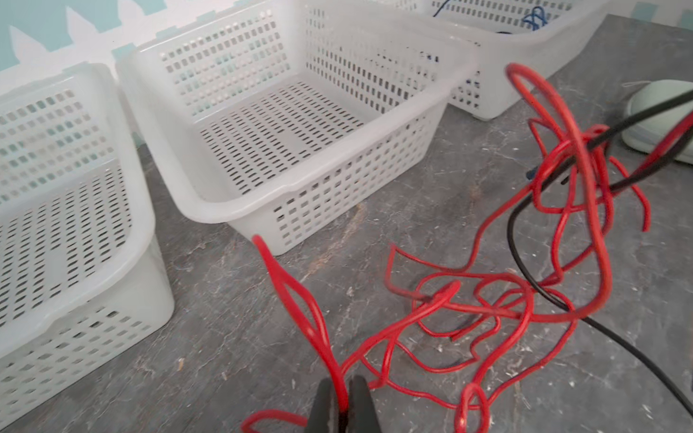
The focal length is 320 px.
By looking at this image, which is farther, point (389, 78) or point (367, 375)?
point (389, 78)

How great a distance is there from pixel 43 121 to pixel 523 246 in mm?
532

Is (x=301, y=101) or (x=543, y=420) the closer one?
(x=543, y=420)

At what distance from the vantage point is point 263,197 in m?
0.190

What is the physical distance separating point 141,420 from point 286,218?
168 mm

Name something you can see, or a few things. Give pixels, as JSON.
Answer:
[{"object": "red cable", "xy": [493, 308]}, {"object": "blue cable", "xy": [536, 19]}]

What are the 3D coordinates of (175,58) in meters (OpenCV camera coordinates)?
(-0.223, -0.192, 0.407)

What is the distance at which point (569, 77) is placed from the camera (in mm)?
406

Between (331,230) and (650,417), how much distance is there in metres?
0.243

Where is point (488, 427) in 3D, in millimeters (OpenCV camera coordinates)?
(86, 119, 194)

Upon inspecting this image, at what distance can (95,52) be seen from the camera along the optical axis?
402 mm

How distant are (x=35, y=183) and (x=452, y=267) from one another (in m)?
0.494

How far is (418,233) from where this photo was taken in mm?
289

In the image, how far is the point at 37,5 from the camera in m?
0.353

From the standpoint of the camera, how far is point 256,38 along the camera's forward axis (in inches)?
17.71

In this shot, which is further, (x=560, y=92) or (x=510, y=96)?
(x=560, y=92)

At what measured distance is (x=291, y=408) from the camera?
214 millimetres

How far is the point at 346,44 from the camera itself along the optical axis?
1.297 feet
